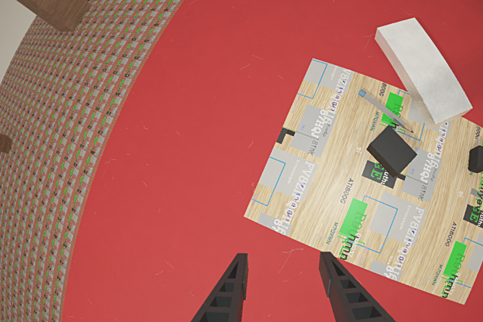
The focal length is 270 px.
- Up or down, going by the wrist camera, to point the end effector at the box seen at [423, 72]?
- Up
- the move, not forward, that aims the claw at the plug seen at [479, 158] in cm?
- Right by 30 centimeters; up by 3 centimeters
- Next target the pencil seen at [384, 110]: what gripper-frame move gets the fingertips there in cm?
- Right by 17 centimeters; up by 9 centimeters; forward by 24 centimeters
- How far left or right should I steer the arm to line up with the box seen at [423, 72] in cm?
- Right by 23 centimeters
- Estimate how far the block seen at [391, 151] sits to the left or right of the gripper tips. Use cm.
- Right by 16 centimeters
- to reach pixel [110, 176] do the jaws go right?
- Nope
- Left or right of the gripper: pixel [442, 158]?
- Right
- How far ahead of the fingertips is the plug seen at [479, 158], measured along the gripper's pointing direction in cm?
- 16 centimeters
